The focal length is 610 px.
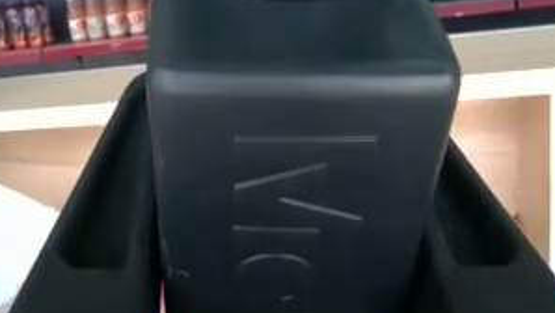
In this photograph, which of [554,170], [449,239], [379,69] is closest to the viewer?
[379,69]

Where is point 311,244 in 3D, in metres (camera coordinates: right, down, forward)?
(0.004, 0.011, 0.081)

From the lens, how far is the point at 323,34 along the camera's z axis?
0.229ft

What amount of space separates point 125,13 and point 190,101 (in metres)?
1.870

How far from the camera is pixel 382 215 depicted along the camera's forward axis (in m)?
0.079

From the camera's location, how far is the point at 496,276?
82mm

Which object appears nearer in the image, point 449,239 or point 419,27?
point 419,27

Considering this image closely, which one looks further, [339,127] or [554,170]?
[554,170]

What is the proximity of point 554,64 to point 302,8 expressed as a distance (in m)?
0.414

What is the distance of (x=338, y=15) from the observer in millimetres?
72

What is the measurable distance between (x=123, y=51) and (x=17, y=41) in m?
0.339

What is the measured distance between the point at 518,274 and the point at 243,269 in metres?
0.036

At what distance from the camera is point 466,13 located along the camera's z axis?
1.739 m

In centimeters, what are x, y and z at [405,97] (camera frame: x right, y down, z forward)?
(1.4, -0.6, 6.7)

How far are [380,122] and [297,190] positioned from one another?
0.044 ft

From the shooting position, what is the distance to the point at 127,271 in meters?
0.078

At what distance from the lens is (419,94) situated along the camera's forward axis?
0.067 meters

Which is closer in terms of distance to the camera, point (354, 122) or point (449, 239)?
point (354, 122)

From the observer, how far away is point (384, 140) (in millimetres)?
71

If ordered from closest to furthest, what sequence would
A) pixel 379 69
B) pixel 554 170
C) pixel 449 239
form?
1. pixel 379 69
2. pixel 449 239
3. pixel 554 170

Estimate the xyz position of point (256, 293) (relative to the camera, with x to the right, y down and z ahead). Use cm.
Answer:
(-0.3, 1.9, 8.7)

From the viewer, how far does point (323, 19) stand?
0.235 feet

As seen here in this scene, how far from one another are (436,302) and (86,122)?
46.4cm
